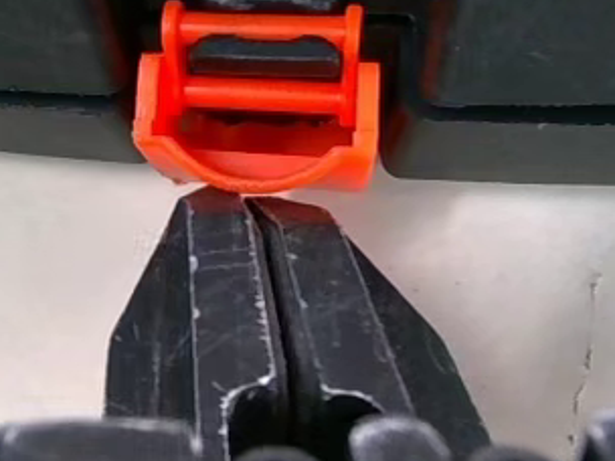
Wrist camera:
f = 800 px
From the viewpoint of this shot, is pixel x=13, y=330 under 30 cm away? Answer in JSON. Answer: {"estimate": true}
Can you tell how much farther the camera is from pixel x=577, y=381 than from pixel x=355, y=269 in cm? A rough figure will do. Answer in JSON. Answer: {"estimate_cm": 3}
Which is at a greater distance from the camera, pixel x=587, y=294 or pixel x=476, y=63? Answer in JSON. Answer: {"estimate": "pixel x=587, y=294"}
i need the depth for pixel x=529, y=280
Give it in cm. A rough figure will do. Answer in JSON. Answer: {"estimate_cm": 12}
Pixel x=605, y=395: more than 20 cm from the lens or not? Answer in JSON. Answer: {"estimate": false}
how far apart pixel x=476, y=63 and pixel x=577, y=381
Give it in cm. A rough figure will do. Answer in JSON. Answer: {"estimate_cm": 5}
